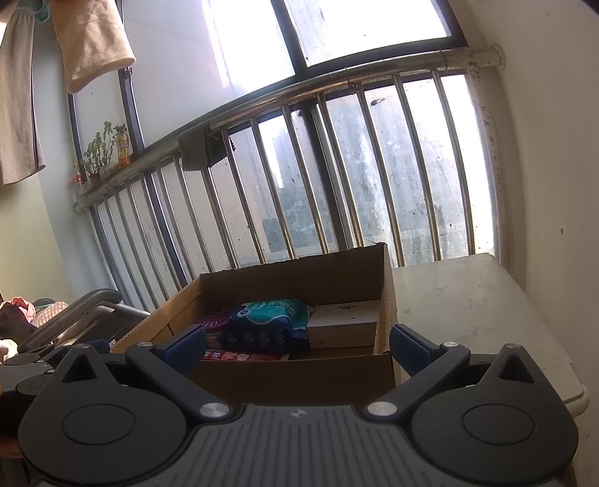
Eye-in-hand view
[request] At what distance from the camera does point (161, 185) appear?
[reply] 108.3 cm.
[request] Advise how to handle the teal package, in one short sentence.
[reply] Grip it gently so the soft packaging isn't crushed or torn, then lift it straight up.
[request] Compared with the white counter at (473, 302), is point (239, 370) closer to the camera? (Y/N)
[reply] Y.
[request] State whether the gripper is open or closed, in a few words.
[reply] The gripper is open.
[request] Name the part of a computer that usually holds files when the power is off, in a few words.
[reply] The storage drive, such as an SSD
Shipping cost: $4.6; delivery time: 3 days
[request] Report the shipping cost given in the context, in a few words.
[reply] $4.6
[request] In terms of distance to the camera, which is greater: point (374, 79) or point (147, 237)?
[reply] Point (147, 237).
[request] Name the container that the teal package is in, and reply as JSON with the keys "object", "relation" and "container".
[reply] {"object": "teal package", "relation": "in", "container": "cardboard box"}
